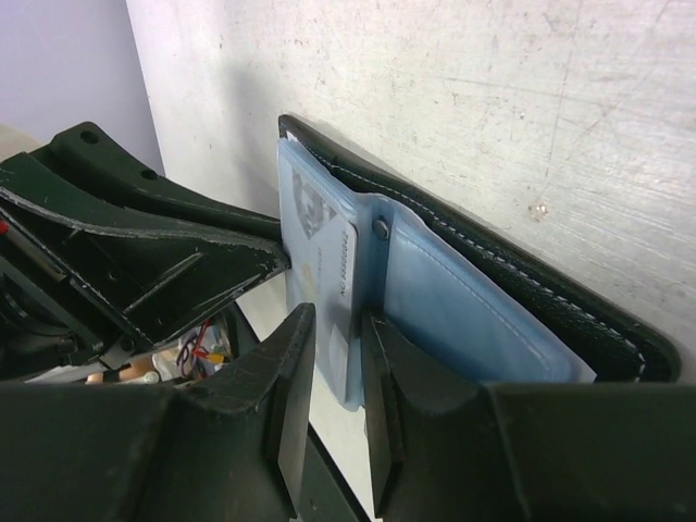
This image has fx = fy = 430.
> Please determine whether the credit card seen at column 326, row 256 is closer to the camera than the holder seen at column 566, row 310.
no
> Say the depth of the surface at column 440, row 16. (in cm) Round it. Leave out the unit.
9
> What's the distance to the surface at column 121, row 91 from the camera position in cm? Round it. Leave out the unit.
62
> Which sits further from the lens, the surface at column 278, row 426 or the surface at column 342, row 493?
surface at column 342, row 493
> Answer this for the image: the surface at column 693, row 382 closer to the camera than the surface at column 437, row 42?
yes
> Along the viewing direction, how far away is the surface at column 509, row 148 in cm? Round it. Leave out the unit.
8
